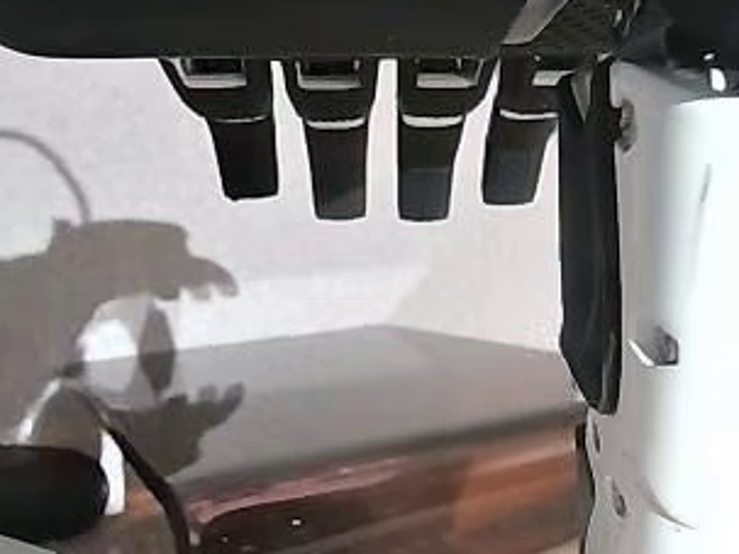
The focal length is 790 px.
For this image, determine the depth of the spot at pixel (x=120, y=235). Approximately 600 mm
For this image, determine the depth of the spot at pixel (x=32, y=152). Approximately 576 mm
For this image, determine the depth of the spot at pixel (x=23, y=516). Approximately 542 mm
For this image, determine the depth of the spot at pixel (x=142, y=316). Approximately 604 mm
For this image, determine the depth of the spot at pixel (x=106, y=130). Approximately 598 mm
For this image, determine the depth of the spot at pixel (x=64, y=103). Approximately 586 mm
